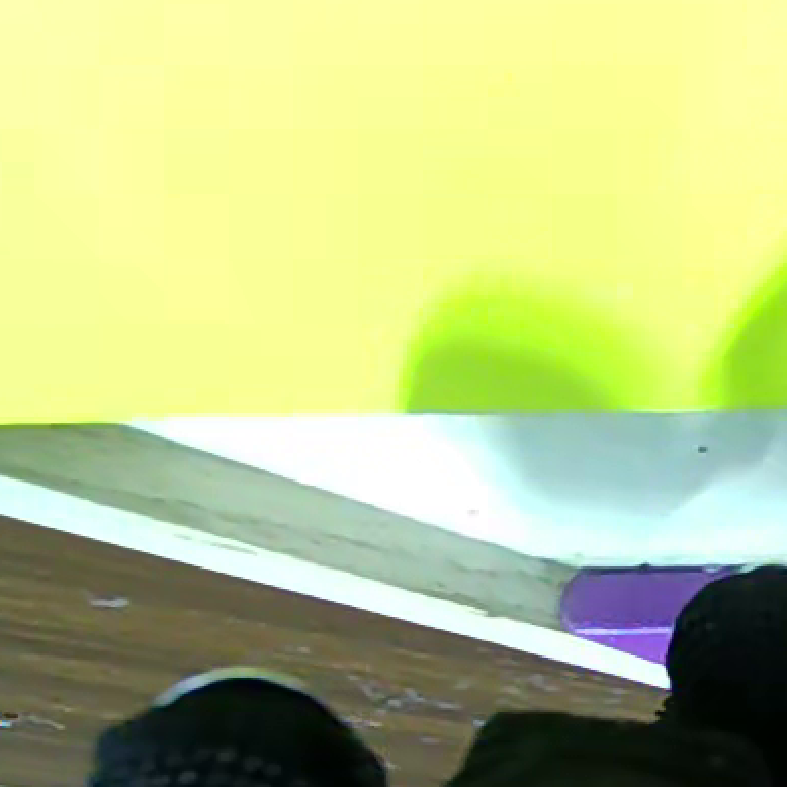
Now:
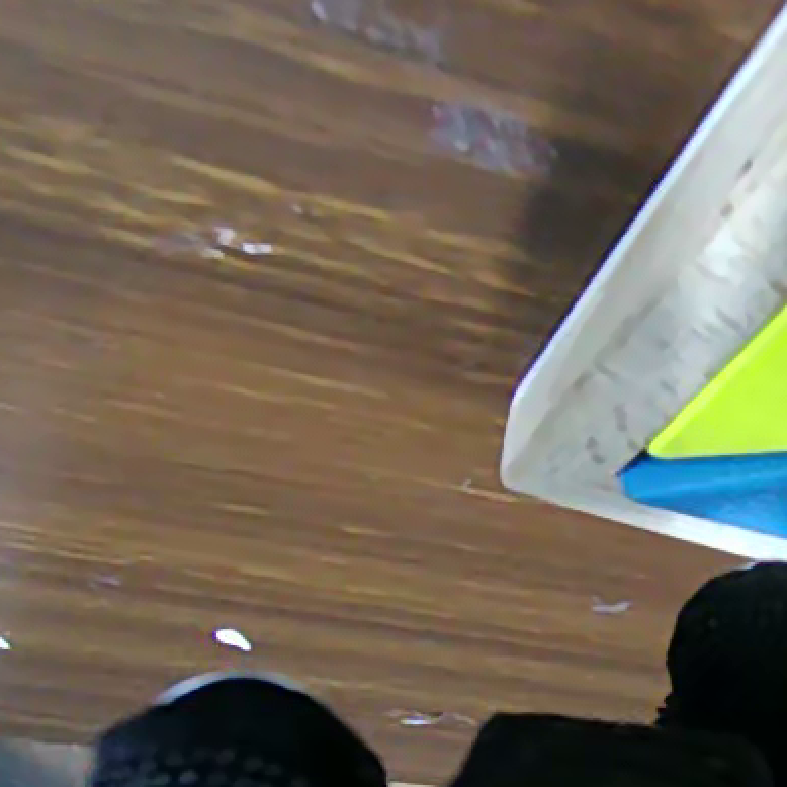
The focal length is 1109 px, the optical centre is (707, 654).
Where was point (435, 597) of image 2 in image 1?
out of view
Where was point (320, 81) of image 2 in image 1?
out of view
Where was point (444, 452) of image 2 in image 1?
out of view
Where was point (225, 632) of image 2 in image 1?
out of view
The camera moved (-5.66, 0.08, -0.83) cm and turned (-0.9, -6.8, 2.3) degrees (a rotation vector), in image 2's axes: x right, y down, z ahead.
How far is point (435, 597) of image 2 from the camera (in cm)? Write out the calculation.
Same point in image 1: out of view, so can't triangulate
Depth by eye ≈ 19.1 cm
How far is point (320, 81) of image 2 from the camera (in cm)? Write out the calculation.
Same point in image 1: out of view, so can't triangulate
Depth by eye ≈ 8.8 cm
